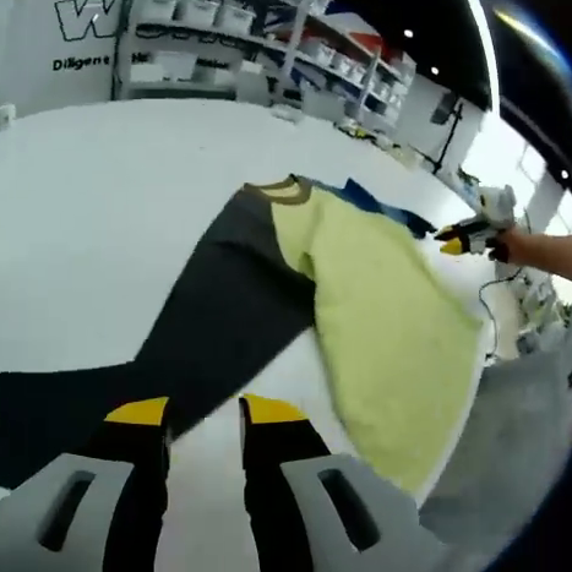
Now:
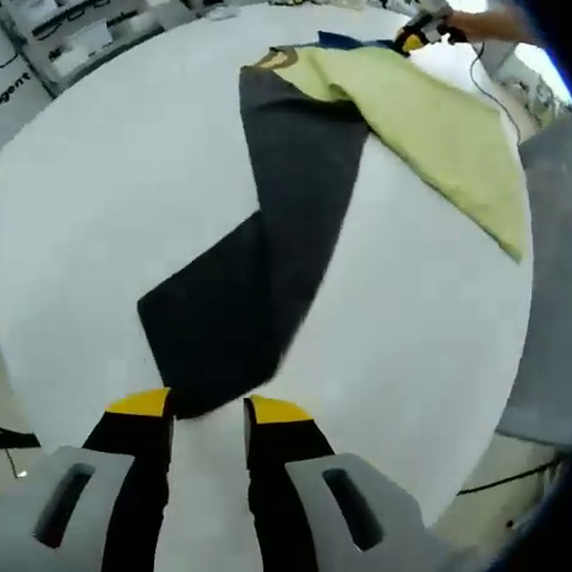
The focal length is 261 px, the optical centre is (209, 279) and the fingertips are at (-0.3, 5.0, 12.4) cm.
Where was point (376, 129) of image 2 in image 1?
[319, 326]
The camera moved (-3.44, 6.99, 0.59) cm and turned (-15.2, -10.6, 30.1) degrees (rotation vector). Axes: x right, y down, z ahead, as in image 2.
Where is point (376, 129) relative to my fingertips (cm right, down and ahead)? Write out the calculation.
Match in image 1: (319, 326)
Lens distortion: too large to triangulate
Depth by eye: about 18.1 cm
Right of the camera: about 16.1 cm
Down from the camera: about -14.5 cm
Offset = (right, down, depth) - fingertips = (16.1, -14.5, 18.1) - (-0.3, 5.0, 12.4) = (16.4, -19.5, 5.7) cm
Would the fingertips close on that exact spot? no
